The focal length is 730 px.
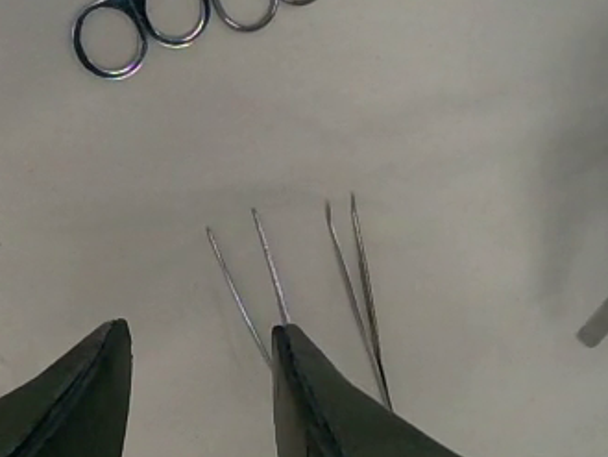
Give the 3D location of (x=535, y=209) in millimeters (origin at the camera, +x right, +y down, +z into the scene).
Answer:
(109, -9, 360)

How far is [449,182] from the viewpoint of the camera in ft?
1.103

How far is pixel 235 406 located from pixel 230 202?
9.7 cm

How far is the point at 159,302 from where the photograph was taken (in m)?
0.299

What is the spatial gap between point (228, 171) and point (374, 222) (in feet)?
0.240

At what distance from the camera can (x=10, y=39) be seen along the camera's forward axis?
0.247 m

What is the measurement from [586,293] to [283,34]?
21.5 centimetres

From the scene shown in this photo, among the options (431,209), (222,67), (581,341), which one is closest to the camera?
(222,67)

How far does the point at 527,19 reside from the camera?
1.072ft

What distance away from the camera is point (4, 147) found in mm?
257

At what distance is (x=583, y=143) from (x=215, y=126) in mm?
181

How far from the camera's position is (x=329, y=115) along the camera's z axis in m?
0.304

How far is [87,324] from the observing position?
289 millimetres

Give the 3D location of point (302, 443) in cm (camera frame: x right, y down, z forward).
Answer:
(0.0, 2.8, 9.5)

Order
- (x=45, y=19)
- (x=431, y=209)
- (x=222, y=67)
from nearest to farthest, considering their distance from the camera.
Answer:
(x=45, y=19), (x=222, y=67), (x=431, y=209)

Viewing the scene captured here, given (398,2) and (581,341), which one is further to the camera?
(581,341)

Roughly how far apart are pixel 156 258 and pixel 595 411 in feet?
0.900

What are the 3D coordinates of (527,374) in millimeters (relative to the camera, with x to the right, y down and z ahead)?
(117, 77, 393)

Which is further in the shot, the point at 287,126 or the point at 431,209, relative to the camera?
the point at 431,209

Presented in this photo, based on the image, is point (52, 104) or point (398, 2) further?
point (398, 2)

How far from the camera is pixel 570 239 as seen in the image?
14.73 inches

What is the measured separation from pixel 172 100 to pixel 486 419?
0.239m

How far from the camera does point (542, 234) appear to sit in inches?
14.41
